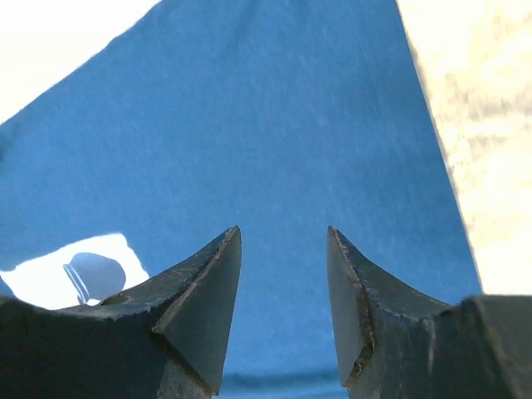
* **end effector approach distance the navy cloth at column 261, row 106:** 4.5 in
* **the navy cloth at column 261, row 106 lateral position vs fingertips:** Left by 0.7 in
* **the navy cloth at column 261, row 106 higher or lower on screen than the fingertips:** Higher
